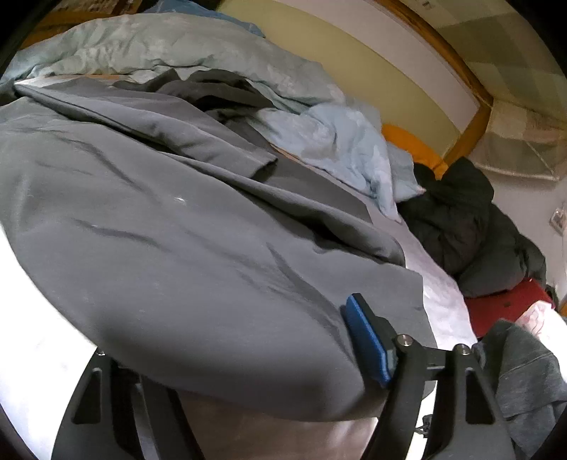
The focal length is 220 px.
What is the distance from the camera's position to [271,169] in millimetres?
255

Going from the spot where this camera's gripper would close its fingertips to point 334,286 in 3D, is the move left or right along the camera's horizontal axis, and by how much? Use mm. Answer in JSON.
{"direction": "right", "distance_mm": 30}

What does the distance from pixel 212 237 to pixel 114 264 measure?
5.5 centimetres

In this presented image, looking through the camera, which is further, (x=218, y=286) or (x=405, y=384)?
(x=218, y=286)

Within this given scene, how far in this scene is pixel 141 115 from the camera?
5.27 inches

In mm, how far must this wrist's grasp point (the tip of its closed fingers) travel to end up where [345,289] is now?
38

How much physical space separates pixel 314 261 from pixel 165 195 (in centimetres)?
10.1

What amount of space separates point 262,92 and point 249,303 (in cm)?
63.9

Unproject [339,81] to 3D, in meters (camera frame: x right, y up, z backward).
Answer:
(0.261, 0.729, -0.795)

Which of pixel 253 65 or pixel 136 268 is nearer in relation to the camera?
pixel 136 268

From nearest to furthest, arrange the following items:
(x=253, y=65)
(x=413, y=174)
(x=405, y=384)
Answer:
(x=405, y=384) → (x=253, y=65) → (x=413, y=174)

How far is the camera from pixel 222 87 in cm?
30.2

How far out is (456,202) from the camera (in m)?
0.43

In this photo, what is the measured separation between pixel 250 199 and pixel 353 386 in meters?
0.12

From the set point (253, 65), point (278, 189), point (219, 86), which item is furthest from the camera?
point (253, 65)

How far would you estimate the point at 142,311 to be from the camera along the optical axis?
0.197 ft

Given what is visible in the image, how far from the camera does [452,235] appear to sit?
17.01 inches

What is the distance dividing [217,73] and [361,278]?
0.52 meters

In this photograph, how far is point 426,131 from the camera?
34.47 inches

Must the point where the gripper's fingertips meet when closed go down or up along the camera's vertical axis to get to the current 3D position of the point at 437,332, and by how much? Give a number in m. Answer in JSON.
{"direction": "down", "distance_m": 0.084}

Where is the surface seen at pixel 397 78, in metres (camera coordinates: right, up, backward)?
(0.558, 0.785, -0.744)

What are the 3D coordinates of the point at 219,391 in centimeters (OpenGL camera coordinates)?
(-2.2, -5.4, -6.0)

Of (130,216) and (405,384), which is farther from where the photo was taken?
(130,216)

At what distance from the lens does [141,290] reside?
6.6 centimetres

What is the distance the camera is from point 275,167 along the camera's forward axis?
0.866ft

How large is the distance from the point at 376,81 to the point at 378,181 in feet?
2.31

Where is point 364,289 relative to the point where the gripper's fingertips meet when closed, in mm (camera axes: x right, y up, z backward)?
(52, 3, -4)
